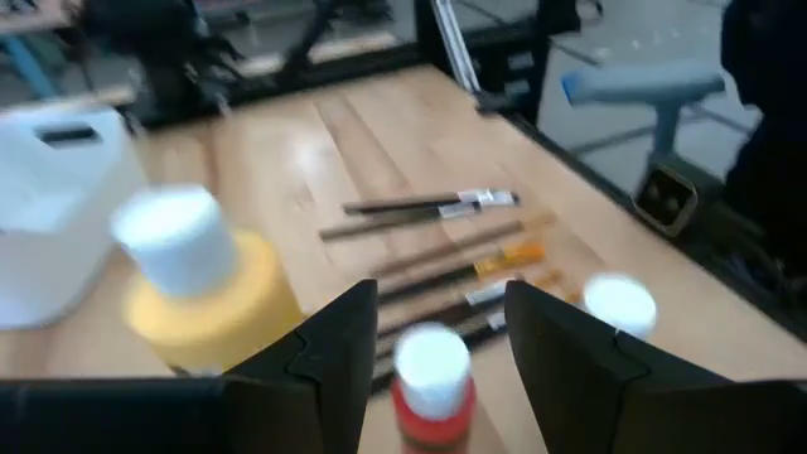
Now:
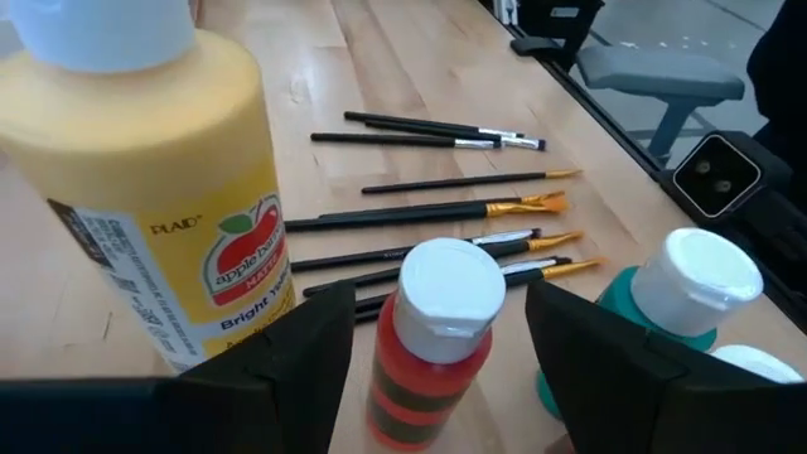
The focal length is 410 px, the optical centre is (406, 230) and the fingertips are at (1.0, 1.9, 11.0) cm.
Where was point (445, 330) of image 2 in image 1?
[434, 395]
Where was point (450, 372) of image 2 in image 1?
[449, 424]
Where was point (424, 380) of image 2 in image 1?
[432, 434]
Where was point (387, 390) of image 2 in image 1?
[412, 445]
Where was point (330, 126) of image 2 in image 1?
[334, 222]
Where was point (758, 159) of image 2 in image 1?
[694, 179]
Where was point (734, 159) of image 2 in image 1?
[673, 183]
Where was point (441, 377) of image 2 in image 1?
[443, 430]
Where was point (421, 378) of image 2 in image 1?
[431, 433]
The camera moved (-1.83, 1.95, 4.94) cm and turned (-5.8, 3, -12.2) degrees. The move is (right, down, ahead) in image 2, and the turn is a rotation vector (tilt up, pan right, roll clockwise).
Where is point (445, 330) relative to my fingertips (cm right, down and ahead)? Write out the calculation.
Match in image 1: (434, 395)
Lens distortion: small
With the camera's turn undone = (434, 395) rotated by (5.8, -3, 12.2) degrees = (382, 349)
Shift in x = 382 - 445 = -63 px
Pixels from centre = 382 - 406 = -24 px
Depth = (focal length × move right - pixels from centre × move ahead) / shift = (410 × (-1.83) - (-24) × 4.94) / (-63) = (-750.3 - (-118.56)) / (-63) = -631.74 / (-63) = 10.0 cm
Right of the camera = (x - centre x) × depth / focal length = (445 - 406) × 10.0 / 410 = 1.0 cm
Down from the camera = (y - centre y) × depth / focal length = (330 - 230) × 10.0 / 410 = 2.4 cm
Offset = (right, down, depth) - fingertips = (1.0, 2.4, 10.0) - (1.0, 1.9, 11.0) = (0.0, 0.5, -1.0) cm
Would the fingertips close on that exact spot? yes
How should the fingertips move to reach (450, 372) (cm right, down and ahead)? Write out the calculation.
Match in image 1: (449, 424)
Lens distortion: small
With the camera's turn undone = (449, 424) rotated by (5.8, -3, 12.2) degrees = (390, 378)
Shift in x = 390 - 450 = -60 px
Pixels from centre = 390 - 406 = -16 px
Depth = (focal length × move right - pixels from centre × move ahead) / shift = (410 × (-1.83) - (-16) × 4.94) / (-60) = (-750.3 - (-79.04)) / (-60) = -671.26 / (-60) = 11.2 cm
Right of the camera = (x - centre x) × depth / focal length = (450 - 406) × 11.2 / 410 = 1.2 cm
Down from the camera = (y - centre y) × depth / focal length = (372 - 230) × 11.2 / 410 = 3.9 cm
Offset = (right, down, depth) - fingertips = (1.2, 3.9, 11.2) - (1.0, 1.9, 11.0) = (0.2, 2.0, 0.2) cm
Would the fingertips close on that exact spot? no
